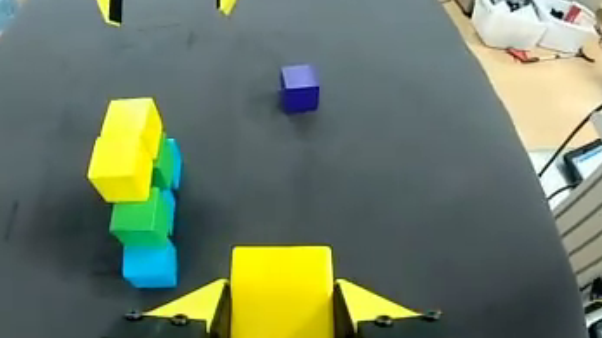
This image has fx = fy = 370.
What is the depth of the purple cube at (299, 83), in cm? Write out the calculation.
Actual size ≈ 4.3 cm
Edges: (299, 65), (299, 111)
Size in the image = 111 − 65 = 46 px
Depth = focal length × actual size / size in the image = 370 × 4.3 / 46 = 34.6 cm
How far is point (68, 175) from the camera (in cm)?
29.5
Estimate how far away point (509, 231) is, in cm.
26.1
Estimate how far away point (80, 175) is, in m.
0.296
